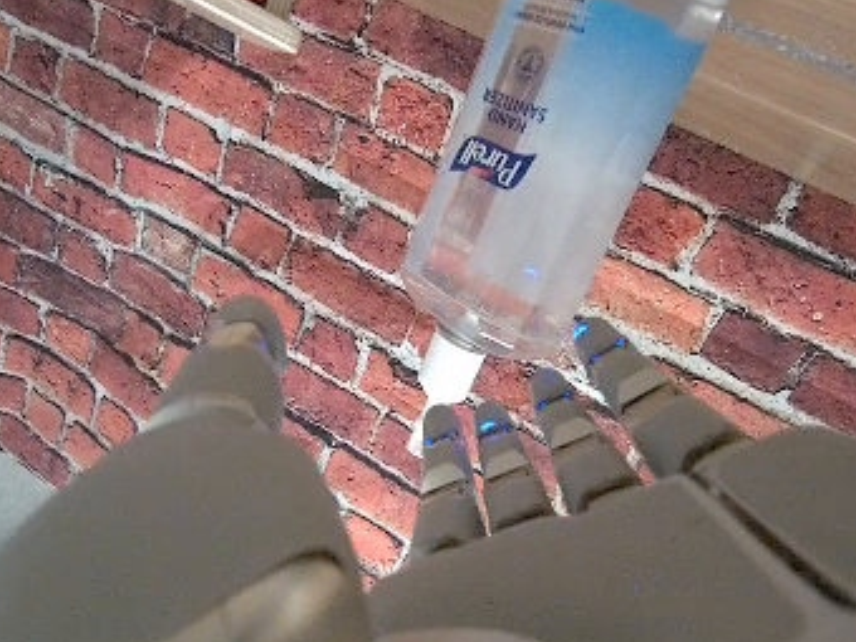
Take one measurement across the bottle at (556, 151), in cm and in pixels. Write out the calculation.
True span ≈ 9.1 cm
Edges: (458, 113), (639, 184)
Span in pixels = √((639 - 458)² + (184 - 113)²) = 194 px
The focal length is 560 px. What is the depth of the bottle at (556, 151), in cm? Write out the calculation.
Distance from the camera = focal length × true span / span in pixels = 560 × 9.1 / 194 = 26.3 cm
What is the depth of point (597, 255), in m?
0.278
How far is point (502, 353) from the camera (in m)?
0.286
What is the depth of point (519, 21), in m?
0.257
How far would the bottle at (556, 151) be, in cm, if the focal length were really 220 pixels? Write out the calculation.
Distance from the camera = focal length × true span / span in pixels = 220 × 9.1 / 194 = 10.3 cm
